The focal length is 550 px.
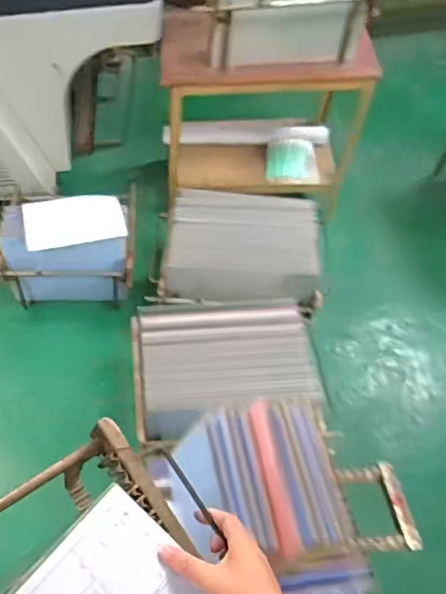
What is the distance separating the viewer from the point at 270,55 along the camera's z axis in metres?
1.904

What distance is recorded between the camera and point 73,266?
5.561ft

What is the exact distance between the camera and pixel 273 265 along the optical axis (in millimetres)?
1757

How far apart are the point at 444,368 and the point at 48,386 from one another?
1.251m

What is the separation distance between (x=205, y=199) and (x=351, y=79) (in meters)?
0.503

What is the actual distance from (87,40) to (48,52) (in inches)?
5.15

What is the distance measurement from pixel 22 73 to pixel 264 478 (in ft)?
5.249

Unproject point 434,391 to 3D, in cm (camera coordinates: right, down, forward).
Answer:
(59.0, 30.8, 178.4)

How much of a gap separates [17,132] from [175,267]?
0.789 m

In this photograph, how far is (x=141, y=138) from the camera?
229.8 cm

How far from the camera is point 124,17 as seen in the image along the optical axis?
199.5cm

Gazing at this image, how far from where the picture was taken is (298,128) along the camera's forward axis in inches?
89.54

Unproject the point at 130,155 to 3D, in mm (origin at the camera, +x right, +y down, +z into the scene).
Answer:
(-393, -513, 2320)

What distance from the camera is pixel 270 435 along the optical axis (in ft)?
3.353

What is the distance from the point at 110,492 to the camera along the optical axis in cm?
47.3

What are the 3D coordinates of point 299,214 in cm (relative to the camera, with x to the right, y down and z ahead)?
(19.0, -20.4, 180.6)

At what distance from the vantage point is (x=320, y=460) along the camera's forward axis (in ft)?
3.337
